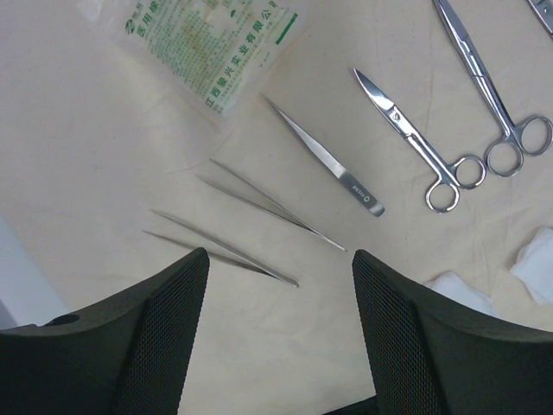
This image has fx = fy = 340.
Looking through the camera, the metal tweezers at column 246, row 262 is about 27.7 cm away.
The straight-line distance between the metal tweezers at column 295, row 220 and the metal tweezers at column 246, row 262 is 5.3 cm.
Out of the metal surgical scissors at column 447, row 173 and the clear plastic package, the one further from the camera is the metal surgical scissors.
